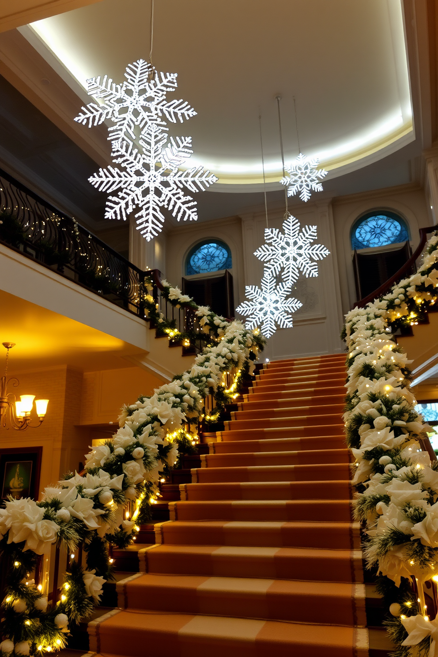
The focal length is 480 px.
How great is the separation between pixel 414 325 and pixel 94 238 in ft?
17.6

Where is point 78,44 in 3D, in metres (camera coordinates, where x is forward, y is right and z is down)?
(8.34, -2.44, -4.95)

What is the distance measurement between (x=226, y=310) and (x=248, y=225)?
7.91 ft

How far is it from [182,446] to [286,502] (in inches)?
68.7

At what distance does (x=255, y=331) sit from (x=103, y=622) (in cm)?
638

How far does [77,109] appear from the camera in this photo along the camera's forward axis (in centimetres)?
887

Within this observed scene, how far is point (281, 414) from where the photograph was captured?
20.6 feet

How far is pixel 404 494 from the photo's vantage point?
2.11 metres

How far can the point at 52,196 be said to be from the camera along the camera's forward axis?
458 inches

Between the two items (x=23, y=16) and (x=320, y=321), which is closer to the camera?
(x=23, y=16)

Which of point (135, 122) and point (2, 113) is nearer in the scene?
point (135, 122)

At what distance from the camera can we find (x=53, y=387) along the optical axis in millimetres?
9547

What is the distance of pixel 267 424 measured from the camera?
6004 mm

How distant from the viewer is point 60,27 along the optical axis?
26.1 ft

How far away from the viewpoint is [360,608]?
285 cm

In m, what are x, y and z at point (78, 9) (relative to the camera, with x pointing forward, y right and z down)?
(7.73, -2.27, -5.15)

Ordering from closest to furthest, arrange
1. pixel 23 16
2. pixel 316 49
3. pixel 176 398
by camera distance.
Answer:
pixel 23 16
pixel 176 398
pixel 316 49

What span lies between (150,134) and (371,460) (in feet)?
10.7

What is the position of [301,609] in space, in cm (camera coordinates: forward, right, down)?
(297, 51, 175)

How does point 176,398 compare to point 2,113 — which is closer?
point 176,398

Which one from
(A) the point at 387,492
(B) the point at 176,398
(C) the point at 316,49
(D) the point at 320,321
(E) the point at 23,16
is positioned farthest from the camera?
(D) the point at 320,321

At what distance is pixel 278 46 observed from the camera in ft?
28.2

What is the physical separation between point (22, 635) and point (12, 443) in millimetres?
7573
